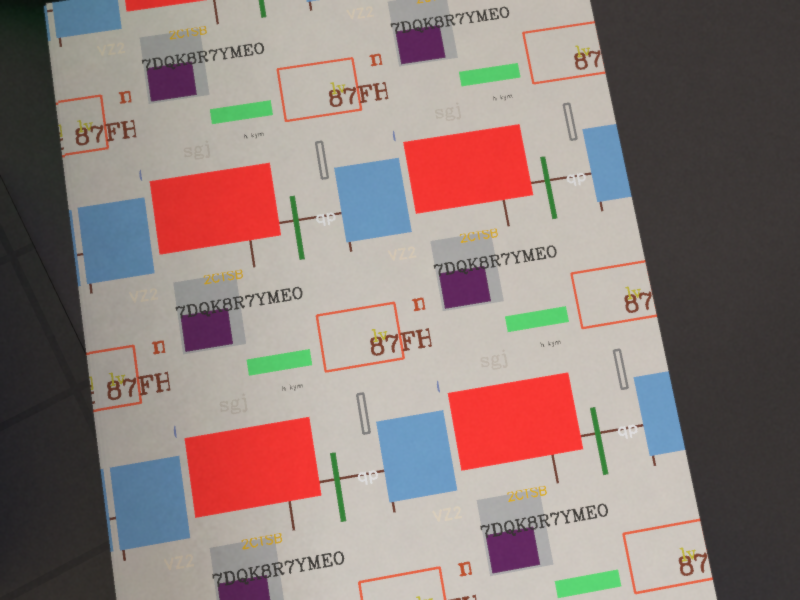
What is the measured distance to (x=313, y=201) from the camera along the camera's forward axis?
0.224 meters

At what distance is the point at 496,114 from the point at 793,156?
0.296ft

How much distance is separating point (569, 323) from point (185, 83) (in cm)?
12.0

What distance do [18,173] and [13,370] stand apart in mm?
55

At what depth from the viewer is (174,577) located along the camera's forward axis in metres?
0.210

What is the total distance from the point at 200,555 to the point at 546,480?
89 mm

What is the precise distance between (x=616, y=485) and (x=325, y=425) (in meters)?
0.076

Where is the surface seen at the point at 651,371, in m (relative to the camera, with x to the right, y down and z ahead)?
(0.065, 0.019, 0.220)

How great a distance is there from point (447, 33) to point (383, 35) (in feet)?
0.057

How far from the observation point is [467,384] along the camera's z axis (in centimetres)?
21.8

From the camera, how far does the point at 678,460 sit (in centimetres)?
21.8

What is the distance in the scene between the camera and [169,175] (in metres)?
0.223

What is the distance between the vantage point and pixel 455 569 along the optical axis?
212 millimetres

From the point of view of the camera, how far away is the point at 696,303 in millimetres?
239

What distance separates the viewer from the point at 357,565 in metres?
0.211

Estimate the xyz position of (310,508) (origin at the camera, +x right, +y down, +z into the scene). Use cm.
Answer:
(-2.2, 5.2, 21.3)

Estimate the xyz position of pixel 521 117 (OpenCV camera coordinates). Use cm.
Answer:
(3.3, -4.9, 22.9)

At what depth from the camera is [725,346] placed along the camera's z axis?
23.8 centimetres

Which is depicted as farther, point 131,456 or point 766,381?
point 766,381
